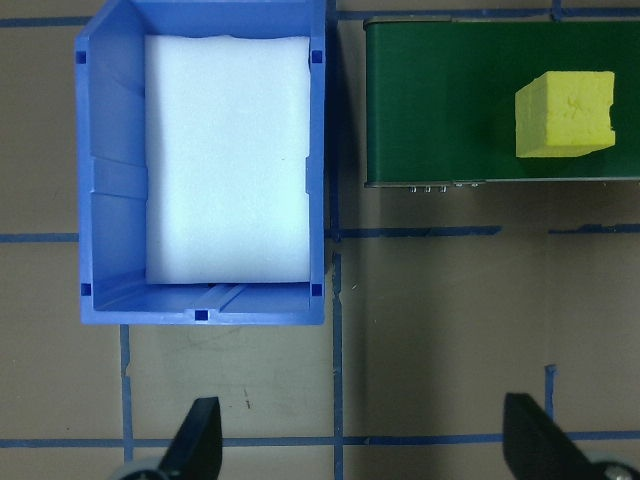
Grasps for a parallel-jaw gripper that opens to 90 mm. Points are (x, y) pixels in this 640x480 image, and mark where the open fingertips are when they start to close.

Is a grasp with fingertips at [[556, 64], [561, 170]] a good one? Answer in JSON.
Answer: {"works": true}

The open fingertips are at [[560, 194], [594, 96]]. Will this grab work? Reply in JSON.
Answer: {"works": false, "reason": "finger_hits_object"}

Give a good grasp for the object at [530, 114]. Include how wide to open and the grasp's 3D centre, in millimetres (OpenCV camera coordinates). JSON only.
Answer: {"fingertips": [[540, 165], [578, 68]], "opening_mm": 87, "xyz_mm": [200, -105, 392]}

